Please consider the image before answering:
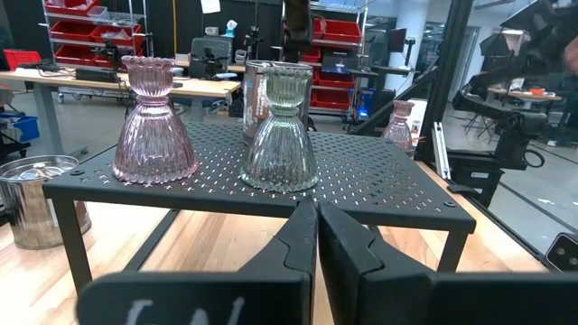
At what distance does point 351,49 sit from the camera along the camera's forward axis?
4302 mm

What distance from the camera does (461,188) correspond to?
1.988ft

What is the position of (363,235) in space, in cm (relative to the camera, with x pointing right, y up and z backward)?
(1.9, -1.8, -7.6)

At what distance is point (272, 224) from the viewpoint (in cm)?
43.1

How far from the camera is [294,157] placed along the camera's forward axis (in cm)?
23.5

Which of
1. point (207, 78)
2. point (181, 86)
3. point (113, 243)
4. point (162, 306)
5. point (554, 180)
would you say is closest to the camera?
point (162, 306)

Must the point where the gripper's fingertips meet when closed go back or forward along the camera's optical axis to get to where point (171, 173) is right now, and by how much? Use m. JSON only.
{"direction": "forward", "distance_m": 0.120}

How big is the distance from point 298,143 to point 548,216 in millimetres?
2938

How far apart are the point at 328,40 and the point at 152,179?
4468mm

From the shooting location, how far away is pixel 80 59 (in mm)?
3617

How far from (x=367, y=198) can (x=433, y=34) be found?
13.223 feet

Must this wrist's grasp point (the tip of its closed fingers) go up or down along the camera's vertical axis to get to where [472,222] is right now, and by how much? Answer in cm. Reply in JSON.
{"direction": "down", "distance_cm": 2.3}

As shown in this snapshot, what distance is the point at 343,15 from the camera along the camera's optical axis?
440.4cm

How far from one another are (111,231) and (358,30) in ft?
15.164

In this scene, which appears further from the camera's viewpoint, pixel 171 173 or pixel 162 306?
pixel 171 173

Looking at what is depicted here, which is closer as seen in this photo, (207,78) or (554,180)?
(207,78)

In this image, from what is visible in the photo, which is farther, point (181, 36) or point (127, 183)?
point (181, 36)

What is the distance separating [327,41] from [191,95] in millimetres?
2887

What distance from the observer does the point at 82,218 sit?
1.181 feet

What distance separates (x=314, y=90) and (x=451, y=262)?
4468 mm

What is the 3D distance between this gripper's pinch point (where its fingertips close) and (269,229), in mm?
321

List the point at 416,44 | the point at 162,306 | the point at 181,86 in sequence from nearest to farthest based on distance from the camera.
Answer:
1. the point at 162,306
2. the point at 181,86
3. the point at 416,44

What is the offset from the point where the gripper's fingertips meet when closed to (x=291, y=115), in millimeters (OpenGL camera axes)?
(-10, 60, -127)

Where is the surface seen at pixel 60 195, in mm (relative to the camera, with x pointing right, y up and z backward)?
(-169, -22, -211)

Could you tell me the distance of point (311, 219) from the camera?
87mm

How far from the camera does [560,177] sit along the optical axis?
315.8cm

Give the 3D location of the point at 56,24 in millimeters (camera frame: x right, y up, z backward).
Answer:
(-2899, 1735, -3570)
